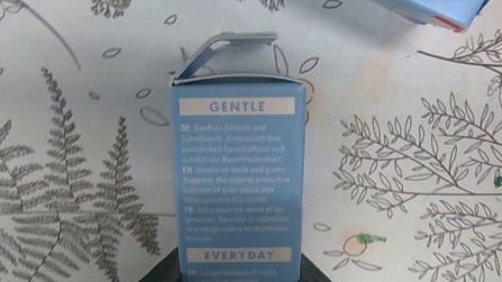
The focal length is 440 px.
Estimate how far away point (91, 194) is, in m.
0.151
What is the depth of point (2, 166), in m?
0.148
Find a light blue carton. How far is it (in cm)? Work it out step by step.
Pixel: (238, 119)
Edges: (180, 253), (300, 253)
Apparent size = 300 - 180 = 120 px
Actual size ~ 3.1 cm
Depth = focal length * actual size / apparent size = 440 * 3.1 / 120 = 11.4 cm
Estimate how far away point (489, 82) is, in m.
0.145
